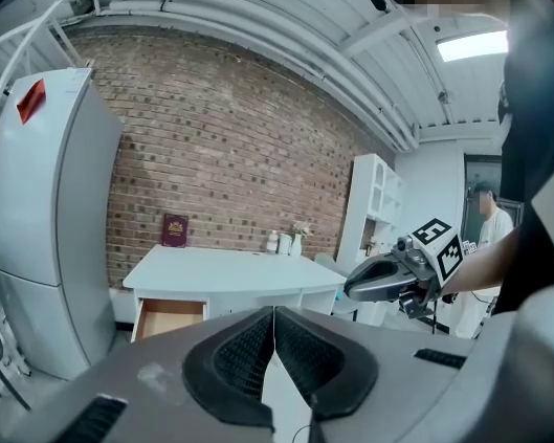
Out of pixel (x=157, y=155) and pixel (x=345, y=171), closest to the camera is pixel (x=157, y=155).
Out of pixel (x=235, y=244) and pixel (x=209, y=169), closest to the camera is pixel (x=209, y=169).
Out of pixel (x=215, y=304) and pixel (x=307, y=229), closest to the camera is pixel (x=215, y=304).
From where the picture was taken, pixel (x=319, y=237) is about one hundred sixty-three centimetres away.
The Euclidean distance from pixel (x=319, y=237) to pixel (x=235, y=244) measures eighty-nine centimetres.
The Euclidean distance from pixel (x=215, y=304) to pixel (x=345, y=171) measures one hundred seventy-eight centimetres.
